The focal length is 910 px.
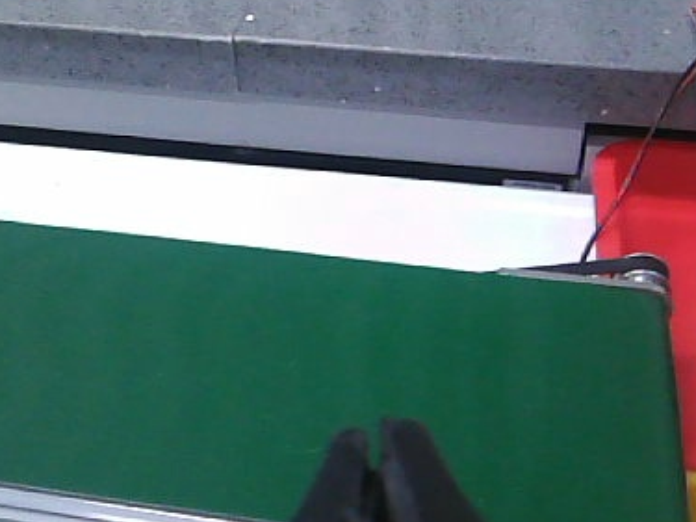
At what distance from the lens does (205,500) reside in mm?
336

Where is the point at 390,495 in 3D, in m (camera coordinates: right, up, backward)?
(0.004, -0.024, -0.093)

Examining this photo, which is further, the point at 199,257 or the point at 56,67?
the point at 56,67

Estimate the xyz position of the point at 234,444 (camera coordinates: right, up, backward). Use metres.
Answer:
(-0.044, -0.071, -0.354)

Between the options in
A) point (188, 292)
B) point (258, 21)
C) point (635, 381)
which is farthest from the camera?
point (258, 21)

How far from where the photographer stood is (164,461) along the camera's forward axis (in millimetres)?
349

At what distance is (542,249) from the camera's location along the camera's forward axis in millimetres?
549

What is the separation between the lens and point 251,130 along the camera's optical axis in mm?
618

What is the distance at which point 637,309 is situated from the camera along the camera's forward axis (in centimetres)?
40.4

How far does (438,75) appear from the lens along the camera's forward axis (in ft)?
1.801

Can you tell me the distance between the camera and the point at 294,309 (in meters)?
0.410

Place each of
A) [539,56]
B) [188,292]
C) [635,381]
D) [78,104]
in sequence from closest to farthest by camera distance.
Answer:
1. [635,381]
2. [188,292]
3. [539,56]
4. [78,104]

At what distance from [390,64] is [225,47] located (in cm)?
10.3

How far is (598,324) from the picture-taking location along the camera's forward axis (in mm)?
398

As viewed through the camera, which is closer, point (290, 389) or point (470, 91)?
point (290, 389)

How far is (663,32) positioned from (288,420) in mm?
351

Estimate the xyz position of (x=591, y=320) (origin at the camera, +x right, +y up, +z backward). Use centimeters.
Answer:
(10.7, -2.6, -39.9)

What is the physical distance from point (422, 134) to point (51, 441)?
32.4cm

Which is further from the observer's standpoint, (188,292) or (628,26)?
(628,26)

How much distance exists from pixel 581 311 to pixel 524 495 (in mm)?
103

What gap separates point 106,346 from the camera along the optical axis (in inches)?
15.61

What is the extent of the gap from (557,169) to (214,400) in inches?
12.43

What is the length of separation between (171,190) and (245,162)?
0.059 metres
